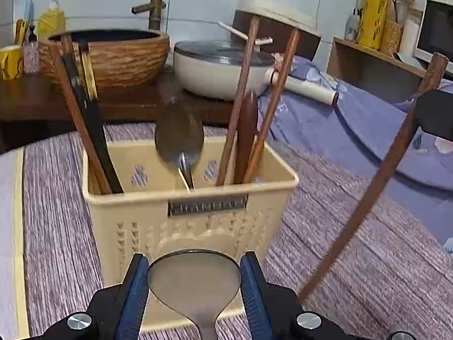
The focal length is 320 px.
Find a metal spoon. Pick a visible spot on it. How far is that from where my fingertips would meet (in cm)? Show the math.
Where the fingertips would meet: pixel (195, 261), depth ≈ 13.1 cm
Metal spoon: pixel (180, 134), depth ≈ 23.4 cm
Ahead = object depth - fingertip depth = 23.4 - 13.1 = 10.3 cm
Right of the fingertips ≈ -1.1 cm
Down from the fingertips ≈ -6.7 cm
Total distance = sqrt(ahead^2 + right^2 + down^2) = sqrt(10.3^2 + (-1.1)^2 + (-6.7)^2) = 12.3 cm
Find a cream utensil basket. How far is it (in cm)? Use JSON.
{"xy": [157, 217], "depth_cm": 19.2}
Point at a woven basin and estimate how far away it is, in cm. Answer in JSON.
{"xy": [125, 56], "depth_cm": 72.7}
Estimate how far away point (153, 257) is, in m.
0.210
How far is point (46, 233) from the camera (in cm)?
35.5
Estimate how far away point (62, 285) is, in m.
0.292
